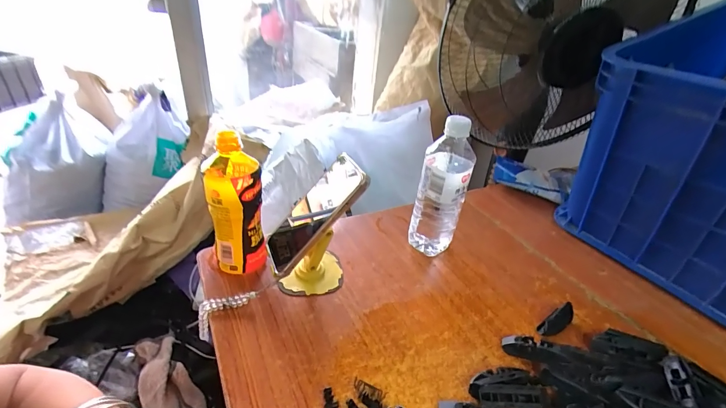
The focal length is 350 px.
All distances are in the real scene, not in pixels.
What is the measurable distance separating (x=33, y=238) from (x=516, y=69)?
120.4cm

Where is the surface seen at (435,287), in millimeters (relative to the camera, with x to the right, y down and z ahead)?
(103, 120, 495)

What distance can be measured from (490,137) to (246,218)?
59.1cm

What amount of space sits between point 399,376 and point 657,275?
460mm

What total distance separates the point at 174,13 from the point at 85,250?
0.649 meters

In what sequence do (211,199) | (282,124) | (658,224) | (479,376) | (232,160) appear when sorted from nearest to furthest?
(479,376) < (211,199) < (232,160) < (658,224) < (282,124)

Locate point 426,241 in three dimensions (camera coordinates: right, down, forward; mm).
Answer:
(102, 61, 561)

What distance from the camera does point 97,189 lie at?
1.135 meters

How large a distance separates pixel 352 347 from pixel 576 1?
0.659 meters

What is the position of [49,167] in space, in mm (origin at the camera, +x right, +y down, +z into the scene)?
(-904, -105, 991)

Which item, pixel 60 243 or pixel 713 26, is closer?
pixel 713 26

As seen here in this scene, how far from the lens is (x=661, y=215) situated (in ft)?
1.687

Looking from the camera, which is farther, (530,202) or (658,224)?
(530,202)

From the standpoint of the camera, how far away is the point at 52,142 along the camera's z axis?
3.261ft

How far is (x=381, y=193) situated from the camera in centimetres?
114.8

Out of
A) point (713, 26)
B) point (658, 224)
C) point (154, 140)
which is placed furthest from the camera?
point (154, 140)

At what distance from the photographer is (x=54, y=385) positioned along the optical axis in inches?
11.40

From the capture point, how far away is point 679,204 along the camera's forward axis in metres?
0.488

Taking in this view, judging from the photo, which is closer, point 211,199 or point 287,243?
point 211,199

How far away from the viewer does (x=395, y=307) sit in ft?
1.486

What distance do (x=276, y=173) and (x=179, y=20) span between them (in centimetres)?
54.7

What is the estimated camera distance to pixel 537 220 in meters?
0.668

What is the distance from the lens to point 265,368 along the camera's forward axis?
36.5cm
